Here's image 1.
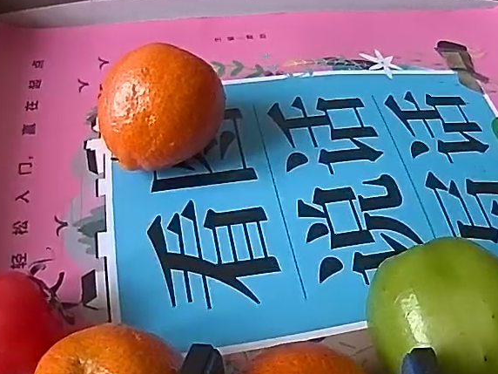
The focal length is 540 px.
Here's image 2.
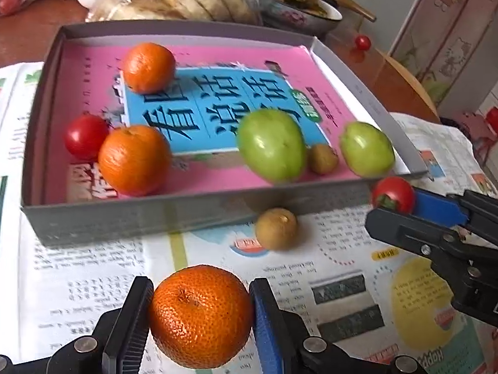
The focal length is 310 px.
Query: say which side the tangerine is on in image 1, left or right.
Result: left
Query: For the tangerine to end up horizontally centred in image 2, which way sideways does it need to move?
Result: right
